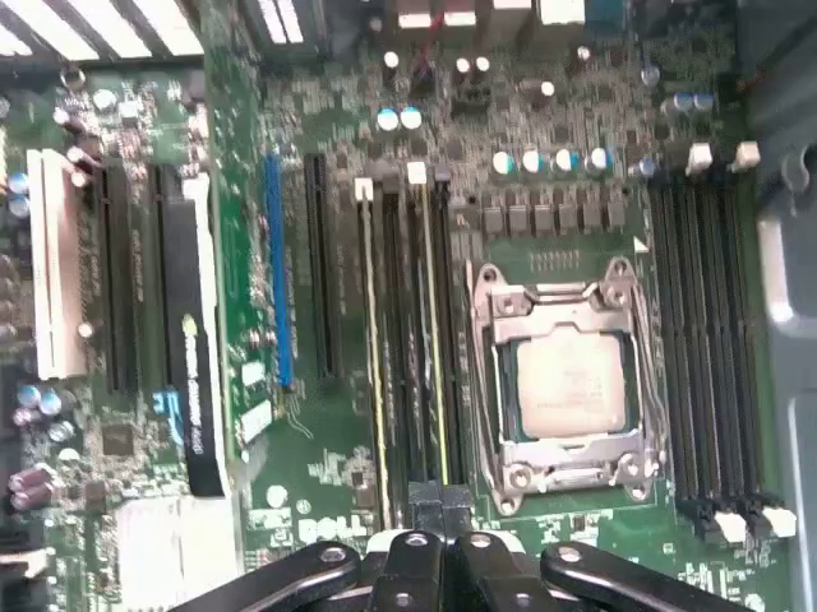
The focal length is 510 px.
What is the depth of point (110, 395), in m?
0.200
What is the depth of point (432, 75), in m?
0.205
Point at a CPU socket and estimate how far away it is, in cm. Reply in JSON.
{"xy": [568, 408], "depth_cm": 20.4}
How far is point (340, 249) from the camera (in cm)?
20.6
